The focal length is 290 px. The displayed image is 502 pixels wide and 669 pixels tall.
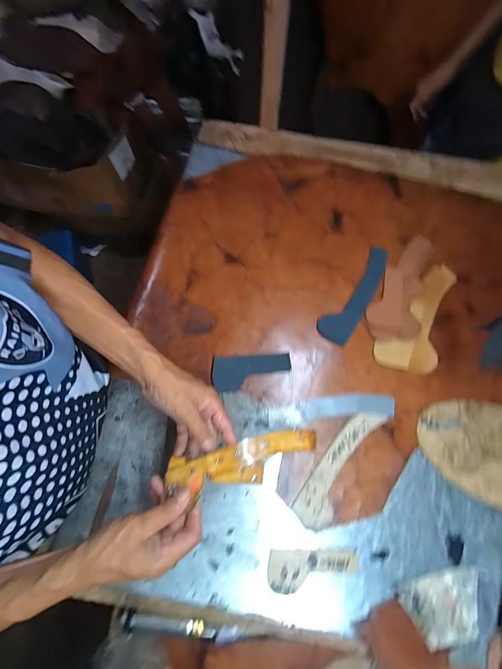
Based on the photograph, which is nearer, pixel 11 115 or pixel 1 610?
pixel 1 610

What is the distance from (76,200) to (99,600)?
1.460 m

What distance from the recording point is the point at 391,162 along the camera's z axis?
1.933 ft

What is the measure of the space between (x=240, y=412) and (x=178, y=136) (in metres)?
1.367

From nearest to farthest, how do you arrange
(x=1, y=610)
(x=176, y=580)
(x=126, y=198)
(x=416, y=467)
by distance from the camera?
(x=1, y=610), (x=176, y=580), (x=416, y=467), (x=126, y=198)

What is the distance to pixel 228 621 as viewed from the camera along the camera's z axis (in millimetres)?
381

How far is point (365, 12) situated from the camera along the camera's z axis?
34.47 inches

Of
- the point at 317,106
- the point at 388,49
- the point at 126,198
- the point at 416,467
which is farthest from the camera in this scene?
the point at 126,198

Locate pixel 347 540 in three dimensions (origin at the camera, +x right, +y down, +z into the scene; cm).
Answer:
(13.8, 29.4, 40.9)

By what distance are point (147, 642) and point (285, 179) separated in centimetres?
77.6

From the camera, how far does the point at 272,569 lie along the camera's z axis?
1.288ft

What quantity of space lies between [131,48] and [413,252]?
1477 mm

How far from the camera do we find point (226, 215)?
0.564 metres

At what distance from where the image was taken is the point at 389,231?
555mm

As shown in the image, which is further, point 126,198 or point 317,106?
point 126,198

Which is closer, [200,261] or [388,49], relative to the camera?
[200,261]

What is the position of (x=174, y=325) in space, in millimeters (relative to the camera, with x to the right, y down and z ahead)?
(-129, -16, 487)

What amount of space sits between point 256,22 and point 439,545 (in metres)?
1.580

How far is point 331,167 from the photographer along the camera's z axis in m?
0.582

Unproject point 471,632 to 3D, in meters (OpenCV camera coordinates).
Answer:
(0.289, 0.392, 0.377)

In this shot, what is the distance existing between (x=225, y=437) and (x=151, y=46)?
158.8cm

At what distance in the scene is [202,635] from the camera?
0.374m

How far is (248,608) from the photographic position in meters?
0.380
